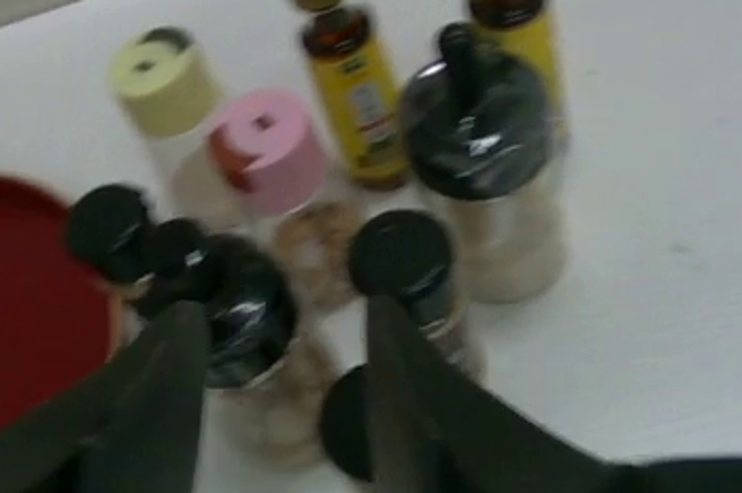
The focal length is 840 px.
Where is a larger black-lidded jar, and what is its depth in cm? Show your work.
Position in the image: (475, 122)
Opposite edges: (420, 178), (554, 144)
Span in the image = √((554 − 420)² + (178 − 144)²) = 138 px
True span ≈ 5.3 cm
Depth = focal length × true span ÷ span in the image = 840 × 5.3 ÷ 138 = 32.3 cm
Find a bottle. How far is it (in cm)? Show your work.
Position in the image: (347, 62)
Opposite edges: (310, 71), (383, 47)
Span in the image = √((383 − 310)² + (71 − 47)²) = 77 px
True span ≈ 3.5 cm
Depth = focal length × true span ÷ span in the image = 840 × 3.5 ÷ 77 = 38.2 cm
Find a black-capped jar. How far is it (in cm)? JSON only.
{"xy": [400, 249], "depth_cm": 30.5}
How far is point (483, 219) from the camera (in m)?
0.342
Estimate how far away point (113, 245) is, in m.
0.349
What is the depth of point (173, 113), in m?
0.407
